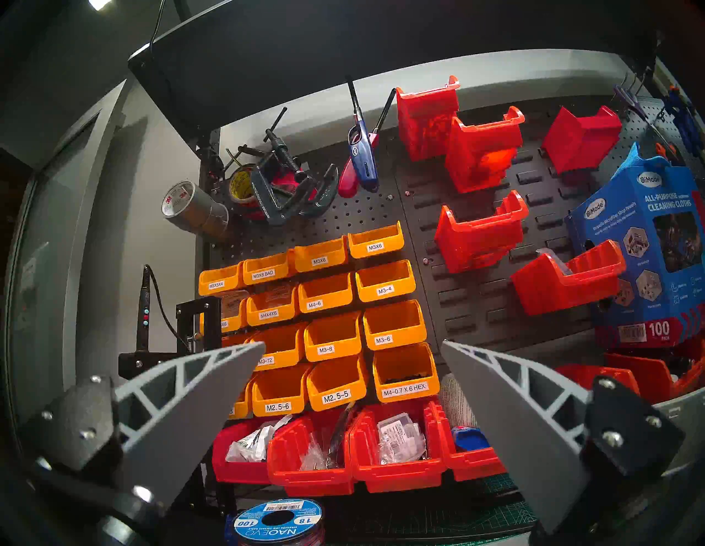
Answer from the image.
Which lies at a shorter distance from the camera: the orange plastic wall bins at (405, 371) or the point at (237, 364)?
=> point at (237, 364)
Work out how far the point at (474, 110) is from the camera's viewpoint. Give it in inches. Roughly is fine. Number only.
=> 23
Depth-wise, how much farther is the point at (109, 339) than the point at (301, 409), in inches? Roughly is fine. Number only.
=> 15
Camera-to-point at (208, 174) range, in inches? Roughly is fine. Number only.
=> 27
Now find how far the point at (208, 174) is from the orange plastic wall bins at (405, 371). Give it in inches. Roughly is fine. Number only.
=> 27
How much distance separates the camera from the point at (326, 463), in inches? Roughly is fine. Number only.
=> 14
